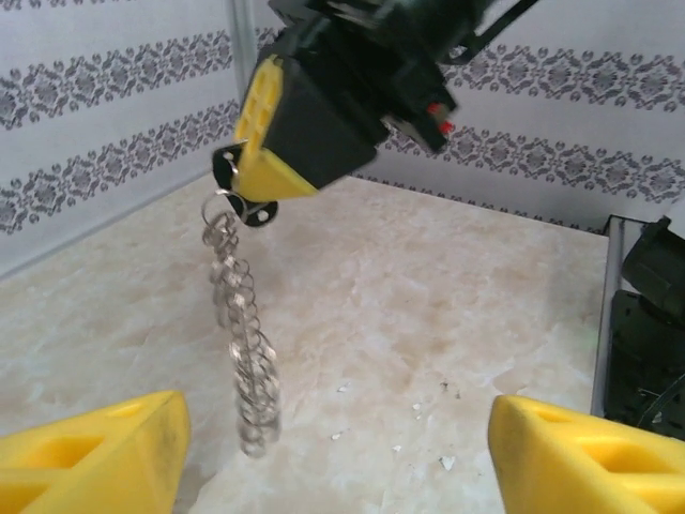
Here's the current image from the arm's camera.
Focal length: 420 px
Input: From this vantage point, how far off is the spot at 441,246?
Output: 0.617 m or so.
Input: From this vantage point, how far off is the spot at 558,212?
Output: 0.721 m or so.
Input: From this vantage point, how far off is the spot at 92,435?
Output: 0.072 m or so.
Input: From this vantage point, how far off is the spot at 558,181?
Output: 0.696 m or so.
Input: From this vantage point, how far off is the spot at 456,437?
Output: 0.374 m or so.
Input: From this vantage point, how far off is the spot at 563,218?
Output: 0.721 m or so.
